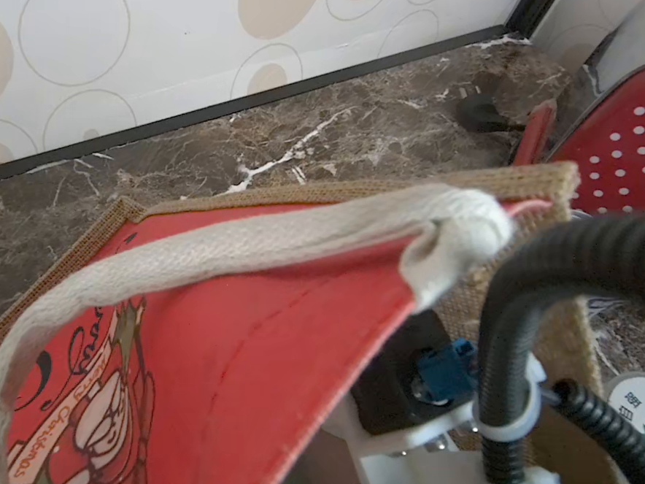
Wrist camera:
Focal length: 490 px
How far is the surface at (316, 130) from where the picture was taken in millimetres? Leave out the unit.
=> 557
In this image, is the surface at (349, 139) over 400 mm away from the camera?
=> Yes.
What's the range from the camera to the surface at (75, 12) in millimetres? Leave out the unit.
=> 391
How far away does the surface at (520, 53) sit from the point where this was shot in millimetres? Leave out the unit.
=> 747
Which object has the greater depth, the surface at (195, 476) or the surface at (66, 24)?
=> surface at (66, 24)
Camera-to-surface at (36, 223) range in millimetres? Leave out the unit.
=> 392
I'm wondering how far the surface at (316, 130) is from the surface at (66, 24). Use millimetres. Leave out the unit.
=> 278
